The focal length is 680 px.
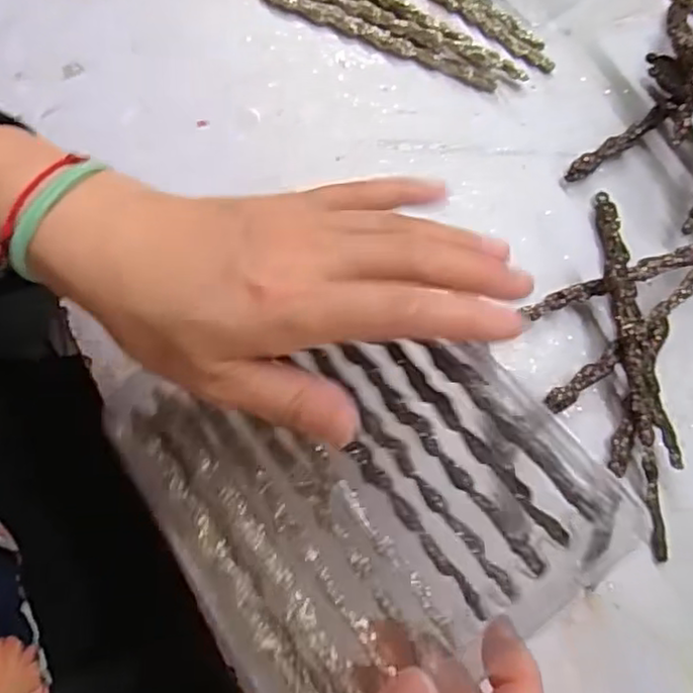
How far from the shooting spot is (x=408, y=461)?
0.873 feet

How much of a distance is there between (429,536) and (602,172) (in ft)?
0.807

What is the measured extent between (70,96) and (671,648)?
42.7 cm

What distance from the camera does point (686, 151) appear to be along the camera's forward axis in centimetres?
40.0

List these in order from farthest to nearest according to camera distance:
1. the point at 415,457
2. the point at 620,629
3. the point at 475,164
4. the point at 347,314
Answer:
the point at 475,164 > the point at 620,629 > the point at 415,457 > the point at 347,314

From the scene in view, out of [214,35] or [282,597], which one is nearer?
[282,597]

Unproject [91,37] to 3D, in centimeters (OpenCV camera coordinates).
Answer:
(-15.1, -18.4, 39.0)

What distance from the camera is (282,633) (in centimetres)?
26.2

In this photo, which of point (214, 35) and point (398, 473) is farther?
point (214, 35)

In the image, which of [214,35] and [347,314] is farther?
[214,35]

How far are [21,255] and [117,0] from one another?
0.234 meters

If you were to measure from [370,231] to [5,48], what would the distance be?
0.909 ft

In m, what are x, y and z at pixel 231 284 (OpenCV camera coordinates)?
(-0.040, -0.023, 0.239)

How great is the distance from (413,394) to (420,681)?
10.0cm

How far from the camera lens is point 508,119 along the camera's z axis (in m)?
0.394

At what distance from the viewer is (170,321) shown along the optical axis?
0.242m

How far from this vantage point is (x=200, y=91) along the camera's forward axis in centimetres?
38.8

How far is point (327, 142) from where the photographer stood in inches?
15.17

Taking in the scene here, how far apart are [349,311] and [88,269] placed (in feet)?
0.317

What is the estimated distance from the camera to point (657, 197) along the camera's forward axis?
388 mm

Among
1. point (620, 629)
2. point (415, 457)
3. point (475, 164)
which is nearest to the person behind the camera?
point (415, 457)

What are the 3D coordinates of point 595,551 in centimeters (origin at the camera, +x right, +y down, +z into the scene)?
(12.1, 9.8, 33.6)

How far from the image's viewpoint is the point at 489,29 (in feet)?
1.328
